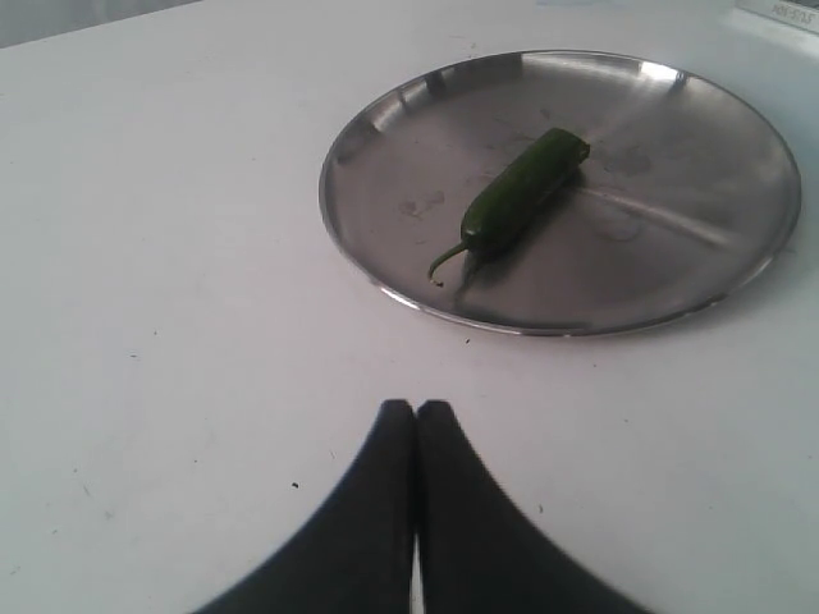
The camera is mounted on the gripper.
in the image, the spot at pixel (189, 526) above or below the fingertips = below
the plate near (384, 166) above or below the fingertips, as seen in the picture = above
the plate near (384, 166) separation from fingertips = 12 inches
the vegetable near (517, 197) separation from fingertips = 9 inches
